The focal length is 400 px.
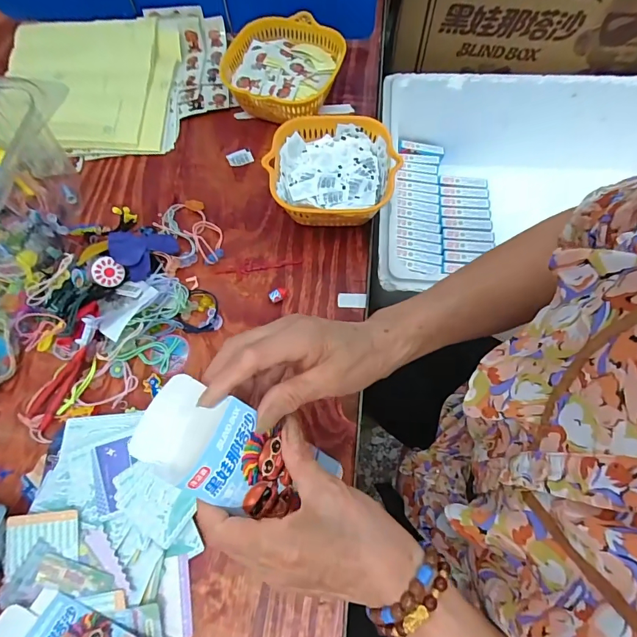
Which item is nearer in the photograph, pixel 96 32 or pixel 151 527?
pixel 151 527

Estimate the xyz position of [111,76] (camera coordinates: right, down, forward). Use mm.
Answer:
(-284, -332, 550)

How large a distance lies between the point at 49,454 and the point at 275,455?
0.258m

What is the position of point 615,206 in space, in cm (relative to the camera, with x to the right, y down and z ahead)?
(21.8, -8.2, 29.4)

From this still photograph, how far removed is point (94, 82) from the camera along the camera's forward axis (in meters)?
0.550

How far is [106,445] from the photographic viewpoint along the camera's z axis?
14.95 inches

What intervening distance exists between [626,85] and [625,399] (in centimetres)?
73.8

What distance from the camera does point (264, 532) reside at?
0.232 m

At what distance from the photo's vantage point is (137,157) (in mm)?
539

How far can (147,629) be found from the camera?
33.1 centimetres

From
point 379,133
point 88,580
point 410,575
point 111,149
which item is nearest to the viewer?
point 410,575

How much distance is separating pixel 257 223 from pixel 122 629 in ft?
1.367

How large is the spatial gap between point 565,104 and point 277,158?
56.9 cm

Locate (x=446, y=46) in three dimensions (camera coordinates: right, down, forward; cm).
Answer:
(21.7, -46.2, 67.9)

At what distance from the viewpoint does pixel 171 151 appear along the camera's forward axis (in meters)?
0.540

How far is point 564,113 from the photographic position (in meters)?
0.717

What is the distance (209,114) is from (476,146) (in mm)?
530

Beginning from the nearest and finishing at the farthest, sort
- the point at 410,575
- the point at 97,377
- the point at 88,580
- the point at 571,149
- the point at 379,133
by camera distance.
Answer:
the point at 410,575
the point at 88,580
the point at 97,377
the point at 379,133
the point at 571,149

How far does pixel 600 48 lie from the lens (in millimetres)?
658

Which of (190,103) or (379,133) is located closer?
(379,133)

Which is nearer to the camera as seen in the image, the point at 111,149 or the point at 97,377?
the point at 97,377

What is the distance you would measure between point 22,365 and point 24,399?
0.128ft

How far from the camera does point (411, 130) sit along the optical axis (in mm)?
772
